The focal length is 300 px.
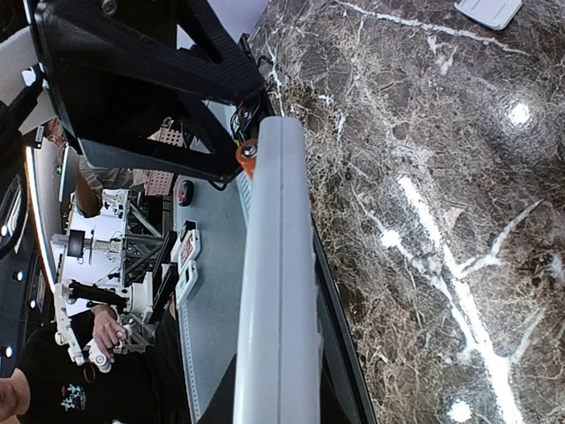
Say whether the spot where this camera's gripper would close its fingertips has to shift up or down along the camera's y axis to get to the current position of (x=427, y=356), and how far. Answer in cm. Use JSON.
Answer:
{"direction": "down", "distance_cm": 4.7}

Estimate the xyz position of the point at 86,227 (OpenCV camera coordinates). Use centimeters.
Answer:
(-227.9, 17.8, 318.3)

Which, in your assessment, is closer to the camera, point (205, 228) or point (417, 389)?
point (417, 389)

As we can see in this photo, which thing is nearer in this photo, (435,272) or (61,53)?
(61,53)

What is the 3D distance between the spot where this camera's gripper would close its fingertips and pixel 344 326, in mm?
173

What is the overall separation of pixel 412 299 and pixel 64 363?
1005mm

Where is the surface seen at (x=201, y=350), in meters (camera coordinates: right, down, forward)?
(-0.140, 0.266, 0.534)

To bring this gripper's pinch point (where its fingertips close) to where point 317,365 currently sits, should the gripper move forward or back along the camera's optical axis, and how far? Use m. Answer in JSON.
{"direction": "back", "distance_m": 0.039}

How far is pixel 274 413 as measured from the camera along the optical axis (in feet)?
0.153

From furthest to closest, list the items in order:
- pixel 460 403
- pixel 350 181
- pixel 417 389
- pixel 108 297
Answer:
pixel 108 297, pixel 350 181, pixel 417 389, pixel 460 403

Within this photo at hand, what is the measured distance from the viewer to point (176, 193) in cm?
89.5

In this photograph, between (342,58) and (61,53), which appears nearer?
(61,53)

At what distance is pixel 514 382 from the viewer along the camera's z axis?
117mm

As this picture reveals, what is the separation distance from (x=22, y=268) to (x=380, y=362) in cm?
576.8

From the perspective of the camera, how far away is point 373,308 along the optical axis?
0.224 meters

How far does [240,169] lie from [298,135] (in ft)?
0.123

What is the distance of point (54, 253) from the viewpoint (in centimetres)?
294.9

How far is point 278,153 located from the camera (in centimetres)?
9.1

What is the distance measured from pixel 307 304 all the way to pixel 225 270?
0.433 metres

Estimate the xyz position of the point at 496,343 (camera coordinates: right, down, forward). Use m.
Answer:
(0.132, 0.077, 0.135)

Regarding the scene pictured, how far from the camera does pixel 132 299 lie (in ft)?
3.003

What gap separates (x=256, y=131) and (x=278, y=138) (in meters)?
0.395

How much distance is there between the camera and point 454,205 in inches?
7.03

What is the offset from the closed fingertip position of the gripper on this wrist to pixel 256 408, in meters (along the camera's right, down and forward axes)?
(-0.004, -0.016, -0.047)

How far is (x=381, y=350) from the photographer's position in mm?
209

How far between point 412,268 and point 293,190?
0.159 metres

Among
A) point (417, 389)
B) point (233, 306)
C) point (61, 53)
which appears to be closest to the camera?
point (61, 53)
